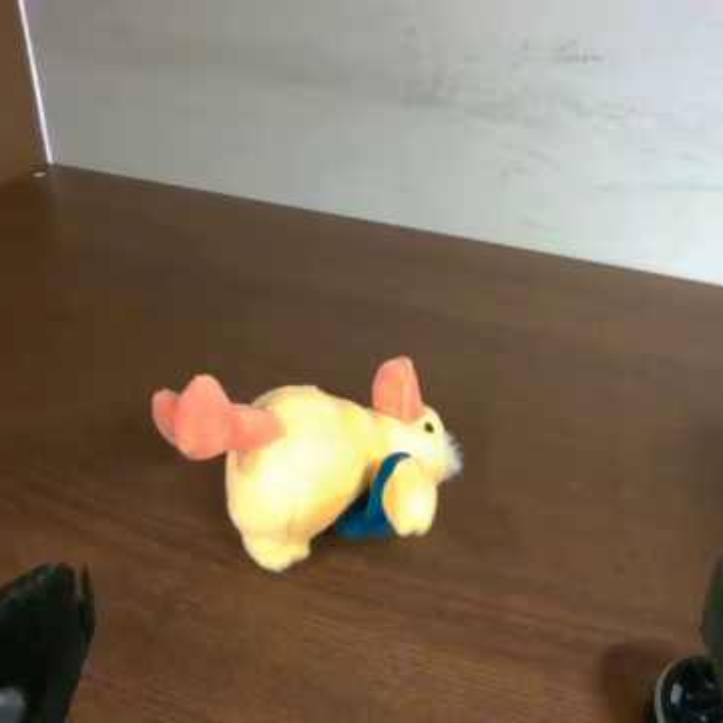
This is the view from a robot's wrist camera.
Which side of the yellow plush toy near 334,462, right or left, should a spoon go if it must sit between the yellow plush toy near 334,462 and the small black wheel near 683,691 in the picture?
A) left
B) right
B) right
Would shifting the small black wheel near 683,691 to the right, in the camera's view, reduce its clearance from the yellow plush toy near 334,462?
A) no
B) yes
A) no
